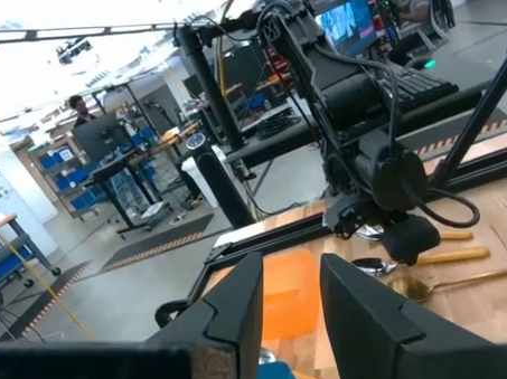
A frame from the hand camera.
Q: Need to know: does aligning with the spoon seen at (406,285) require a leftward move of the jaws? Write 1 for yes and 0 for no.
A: 0
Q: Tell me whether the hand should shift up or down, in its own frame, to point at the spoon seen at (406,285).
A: down
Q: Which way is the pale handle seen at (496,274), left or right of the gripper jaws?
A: right
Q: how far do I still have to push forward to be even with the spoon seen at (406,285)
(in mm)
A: approximately 328 millimeters
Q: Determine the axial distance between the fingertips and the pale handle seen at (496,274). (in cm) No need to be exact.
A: approximately 30 centimeters
